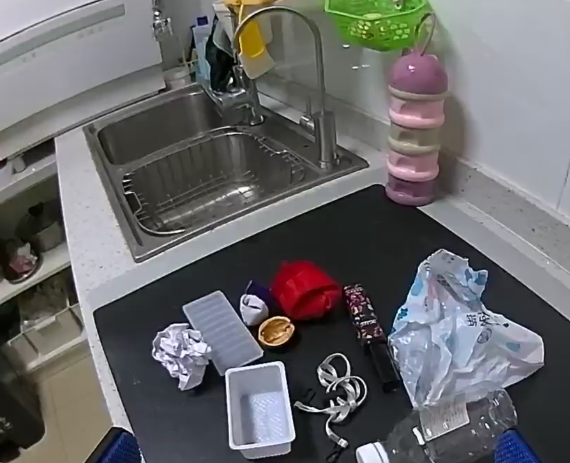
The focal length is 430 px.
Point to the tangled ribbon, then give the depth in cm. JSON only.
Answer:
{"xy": [340, 393], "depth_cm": 37.0}

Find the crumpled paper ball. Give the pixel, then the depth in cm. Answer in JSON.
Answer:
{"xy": [183, 355], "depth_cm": 37.0}

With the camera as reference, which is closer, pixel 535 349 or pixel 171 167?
pixel 535 349

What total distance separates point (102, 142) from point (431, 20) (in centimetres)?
90.9

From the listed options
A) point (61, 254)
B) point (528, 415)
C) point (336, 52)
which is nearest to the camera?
point (528, 415)

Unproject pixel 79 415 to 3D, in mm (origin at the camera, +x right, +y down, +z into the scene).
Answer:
(-755, 617, 1308)

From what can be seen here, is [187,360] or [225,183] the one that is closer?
[187,360]

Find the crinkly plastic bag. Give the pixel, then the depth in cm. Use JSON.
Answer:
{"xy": [455, 330], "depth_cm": 34.5}

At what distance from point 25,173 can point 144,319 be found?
36.24 inches

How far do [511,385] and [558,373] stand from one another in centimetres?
5.9

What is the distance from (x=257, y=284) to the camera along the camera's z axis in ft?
1.469

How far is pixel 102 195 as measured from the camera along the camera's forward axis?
0.756 m

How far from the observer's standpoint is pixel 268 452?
1.041 ft

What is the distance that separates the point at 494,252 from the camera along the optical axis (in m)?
0.503

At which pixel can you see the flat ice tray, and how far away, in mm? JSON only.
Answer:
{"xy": [222, 330], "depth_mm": 438}

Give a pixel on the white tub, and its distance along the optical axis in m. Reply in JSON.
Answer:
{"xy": [257, 412], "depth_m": 0.364}

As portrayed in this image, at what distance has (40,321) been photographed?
138.3cm

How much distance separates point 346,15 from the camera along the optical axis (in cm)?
51.8

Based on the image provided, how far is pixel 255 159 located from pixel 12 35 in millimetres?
775

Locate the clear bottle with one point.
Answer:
(437, 435)

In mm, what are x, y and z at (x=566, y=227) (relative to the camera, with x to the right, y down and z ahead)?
(340, -20, 444)

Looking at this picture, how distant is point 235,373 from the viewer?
0.365 m

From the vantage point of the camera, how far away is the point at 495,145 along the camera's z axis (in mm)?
521
